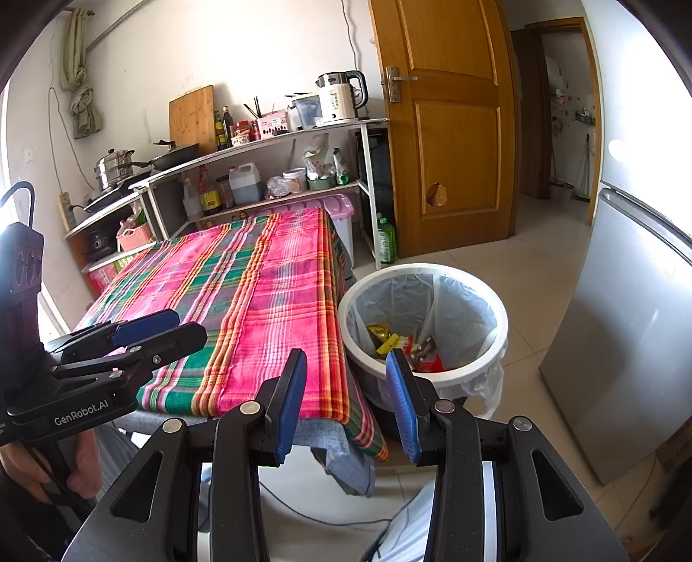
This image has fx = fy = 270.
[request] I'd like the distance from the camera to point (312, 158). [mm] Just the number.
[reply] 1173
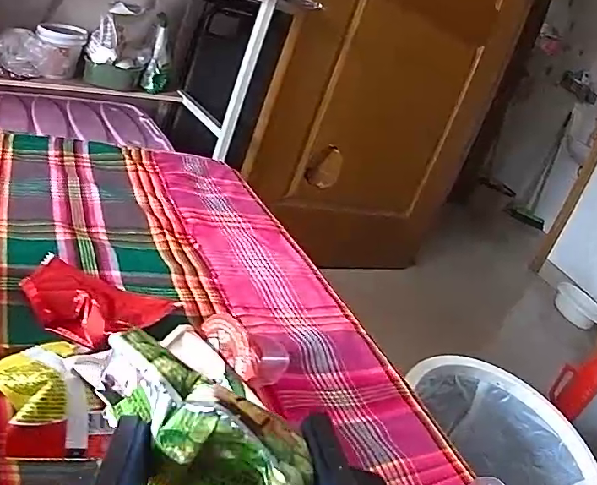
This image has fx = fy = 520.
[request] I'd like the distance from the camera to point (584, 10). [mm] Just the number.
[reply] 2901
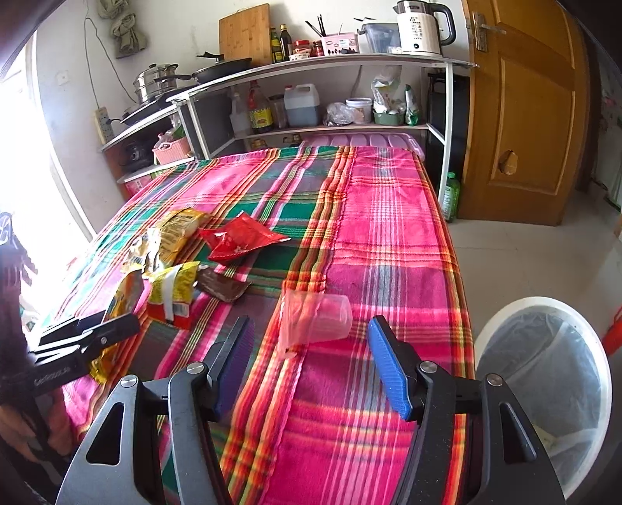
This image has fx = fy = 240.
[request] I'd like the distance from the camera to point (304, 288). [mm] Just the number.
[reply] 183
